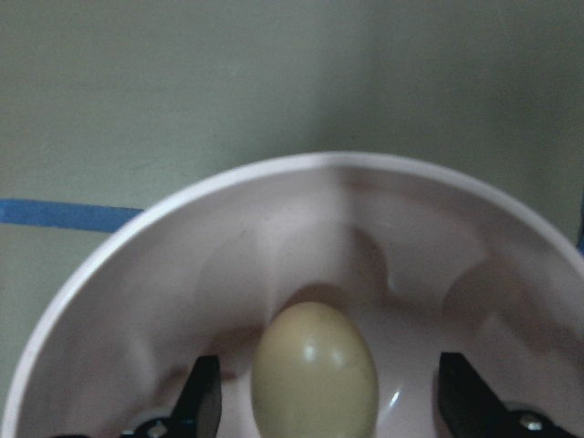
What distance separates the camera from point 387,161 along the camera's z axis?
0.469 feet

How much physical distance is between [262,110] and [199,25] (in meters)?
0.039

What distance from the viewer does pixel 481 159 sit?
16.1 cm

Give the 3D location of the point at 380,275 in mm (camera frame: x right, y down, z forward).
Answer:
(31, 21, 155)

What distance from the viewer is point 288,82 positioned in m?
0.158

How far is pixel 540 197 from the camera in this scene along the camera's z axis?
16.3cm

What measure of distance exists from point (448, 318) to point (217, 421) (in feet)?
0.299

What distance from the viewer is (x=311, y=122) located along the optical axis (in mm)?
159

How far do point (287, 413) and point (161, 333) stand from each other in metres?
0.051

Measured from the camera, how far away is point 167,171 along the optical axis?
16.0 centimetres

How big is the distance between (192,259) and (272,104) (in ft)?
0.211

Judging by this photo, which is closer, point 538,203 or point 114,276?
point 114,276

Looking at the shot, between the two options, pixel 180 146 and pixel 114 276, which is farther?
pixel 180 146

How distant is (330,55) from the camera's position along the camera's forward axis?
157 millimetres

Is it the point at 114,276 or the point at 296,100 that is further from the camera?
the point at 296,100

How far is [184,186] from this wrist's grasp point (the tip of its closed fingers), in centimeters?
8.9

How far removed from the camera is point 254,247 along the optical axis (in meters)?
0.150

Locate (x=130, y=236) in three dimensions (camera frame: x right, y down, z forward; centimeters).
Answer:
(-5.2, 0.6, 13.3)

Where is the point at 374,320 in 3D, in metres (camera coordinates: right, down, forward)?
(0.029, 0.038, 0.158)

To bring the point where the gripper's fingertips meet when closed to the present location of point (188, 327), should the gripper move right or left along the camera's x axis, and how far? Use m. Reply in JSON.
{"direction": "left", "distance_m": 0.050}

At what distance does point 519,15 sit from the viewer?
0.512 feet

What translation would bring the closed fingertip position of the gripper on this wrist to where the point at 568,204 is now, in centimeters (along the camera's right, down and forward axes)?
(9.4, -6.4, 0.3)

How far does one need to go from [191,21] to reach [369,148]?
0.081 m

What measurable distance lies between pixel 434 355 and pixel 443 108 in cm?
9.2
